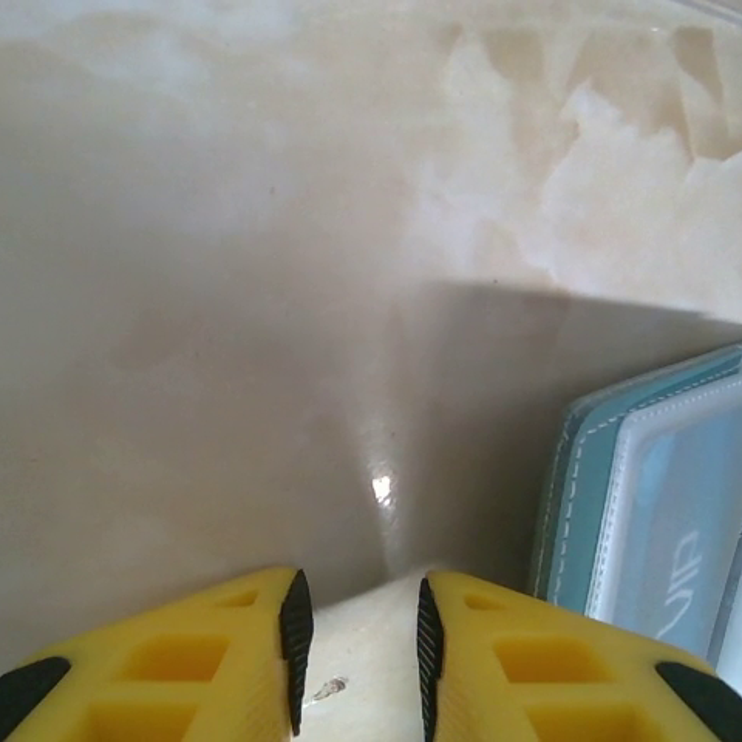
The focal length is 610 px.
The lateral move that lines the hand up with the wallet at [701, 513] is 2.3 in right.
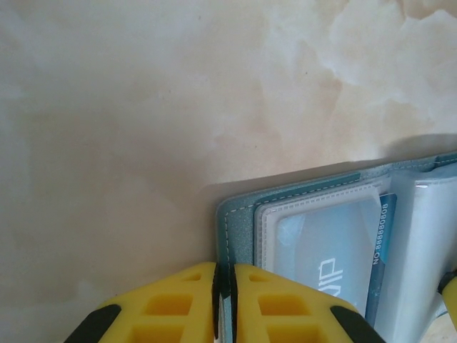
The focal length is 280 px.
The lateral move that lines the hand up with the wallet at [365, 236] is 2.2 in right.
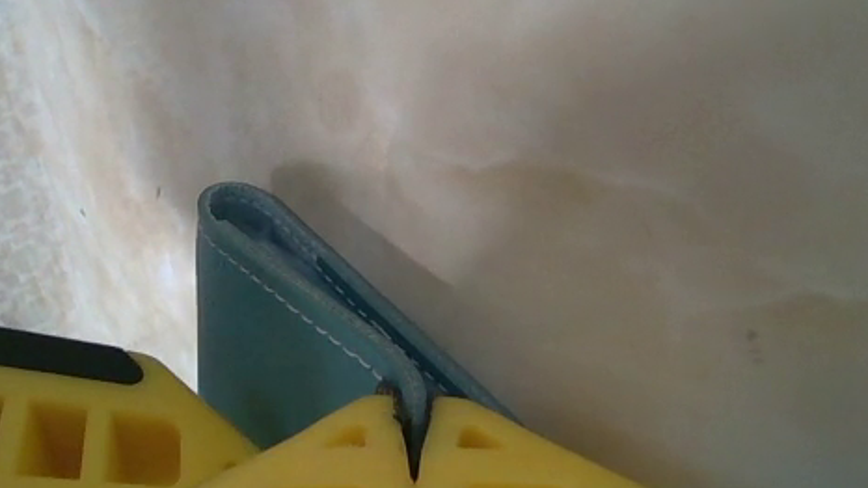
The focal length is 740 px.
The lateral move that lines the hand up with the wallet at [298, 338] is 0.7 in left.
